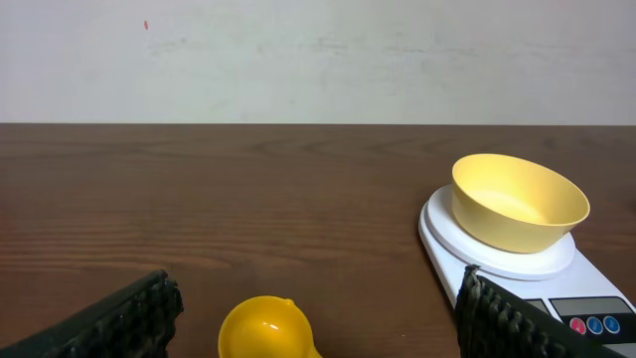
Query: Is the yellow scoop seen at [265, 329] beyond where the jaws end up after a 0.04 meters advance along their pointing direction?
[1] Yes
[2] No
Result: [1]
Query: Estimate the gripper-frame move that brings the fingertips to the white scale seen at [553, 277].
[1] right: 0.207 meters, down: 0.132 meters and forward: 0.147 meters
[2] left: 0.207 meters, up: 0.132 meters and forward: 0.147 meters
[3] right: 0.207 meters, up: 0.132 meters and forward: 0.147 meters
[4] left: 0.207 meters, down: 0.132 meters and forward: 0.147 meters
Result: [1]
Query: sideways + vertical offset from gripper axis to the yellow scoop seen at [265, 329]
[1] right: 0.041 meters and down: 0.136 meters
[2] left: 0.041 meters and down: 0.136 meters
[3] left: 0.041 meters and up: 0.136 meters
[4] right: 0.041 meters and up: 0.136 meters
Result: [2]
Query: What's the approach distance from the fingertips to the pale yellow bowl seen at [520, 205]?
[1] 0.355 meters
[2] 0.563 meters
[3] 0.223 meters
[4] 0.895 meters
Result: [3]
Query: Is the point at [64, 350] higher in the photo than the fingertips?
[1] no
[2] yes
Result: [1]
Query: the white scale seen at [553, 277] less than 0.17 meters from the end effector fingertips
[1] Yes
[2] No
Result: [2]
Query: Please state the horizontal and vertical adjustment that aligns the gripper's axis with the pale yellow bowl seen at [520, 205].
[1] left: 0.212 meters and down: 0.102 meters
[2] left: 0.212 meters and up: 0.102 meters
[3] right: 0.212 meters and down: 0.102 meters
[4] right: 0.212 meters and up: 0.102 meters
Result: [3]
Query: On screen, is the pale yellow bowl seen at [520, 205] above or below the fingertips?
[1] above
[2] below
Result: [1]
